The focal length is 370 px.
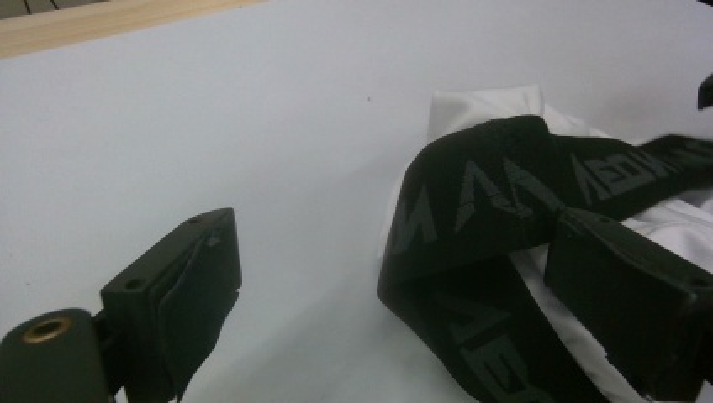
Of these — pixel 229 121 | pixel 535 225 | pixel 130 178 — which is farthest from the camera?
pixel 229 121

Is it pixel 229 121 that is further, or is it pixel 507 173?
pixel 229 121

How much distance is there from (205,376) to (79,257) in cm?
7.4

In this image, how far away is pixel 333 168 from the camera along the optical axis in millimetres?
184

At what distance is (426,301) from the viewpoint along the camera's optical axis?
94 millimetres

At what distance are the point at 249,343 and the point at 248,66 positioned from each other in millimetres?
173

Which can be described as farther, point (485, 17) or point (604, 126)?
point (485, 17)

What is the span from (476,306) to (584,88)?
8.90 inches

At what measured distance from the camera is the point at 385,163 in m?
0.189

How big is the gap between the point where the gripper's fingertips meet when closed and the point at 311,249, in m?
0.054

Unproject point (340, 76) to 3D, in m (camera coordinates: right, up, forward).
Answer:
(-0.010, 0.079, 0.232)

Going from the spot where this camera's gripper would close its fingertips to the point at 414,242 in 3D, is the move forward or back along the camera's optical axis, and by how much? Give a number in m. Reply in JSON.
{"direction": "back", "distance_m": 0.026}

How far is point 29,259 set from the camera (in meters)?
0.143

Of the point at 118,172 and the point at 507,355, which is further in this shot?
the point at 118,172

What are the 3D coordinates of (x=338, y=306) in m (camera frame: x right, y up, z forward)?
(-0.007, -0.041, 0.142)

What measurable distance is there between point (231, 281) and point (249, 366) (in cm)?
5.3

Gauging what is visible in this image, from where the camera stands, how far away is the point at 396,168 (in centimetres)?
18.8

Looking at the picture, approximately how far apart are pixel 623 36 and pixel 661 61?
0.125 feet

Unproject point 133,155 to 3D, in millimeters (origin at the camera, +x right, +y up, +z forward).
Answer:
(-110, 22, 180)

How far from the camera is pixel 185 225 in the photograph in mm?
83

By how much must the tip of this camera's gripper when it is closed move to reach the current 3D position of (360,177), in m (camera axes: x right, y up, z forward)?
(-0.008, 0.018, 0.070)

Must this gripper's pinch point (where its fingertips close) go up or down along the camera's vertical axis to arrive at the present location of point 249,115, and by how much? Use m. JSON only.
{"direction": "up", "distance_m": 0.055}

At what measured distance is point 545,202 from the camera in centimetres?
8.6

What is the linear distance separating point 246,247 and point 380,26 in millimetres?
206

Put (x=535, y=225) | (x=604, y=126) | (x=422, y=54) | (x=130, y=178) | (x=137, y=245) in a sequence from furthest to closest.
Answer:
(x=422, y=54)
(x=604, y=126)
(x=130, y=178)
(x=137, y=245)
(x=535, y=225)

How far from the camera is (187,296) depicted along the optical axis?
0.071m

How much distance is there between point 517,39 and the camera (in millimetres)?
280
